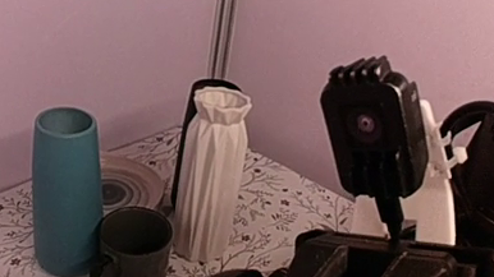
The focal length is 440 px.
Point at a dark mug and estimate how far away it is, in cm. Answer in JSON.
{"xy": [129, 267], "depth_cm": 47.7}
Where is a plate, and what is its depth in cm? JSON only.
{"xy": [132, 184], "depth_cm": 71.9}
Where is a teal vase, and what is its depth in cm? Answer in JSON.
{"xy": [67, 179], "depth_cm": 46.1}
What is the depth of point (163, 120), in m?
0.919
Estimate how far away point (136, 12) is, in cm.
76.0
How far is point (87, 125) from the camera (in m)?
0.488
